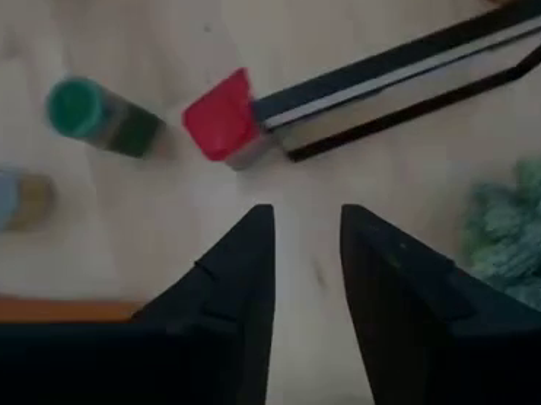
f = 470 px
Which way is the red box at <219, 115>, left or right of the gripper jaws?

Left.

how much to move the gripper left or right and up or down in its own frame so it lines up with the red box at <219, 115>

4.3 centimetres to the left / 4.5 centimetres down.

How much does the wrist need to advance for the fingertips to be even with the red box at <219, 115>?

22.9 centimetres.

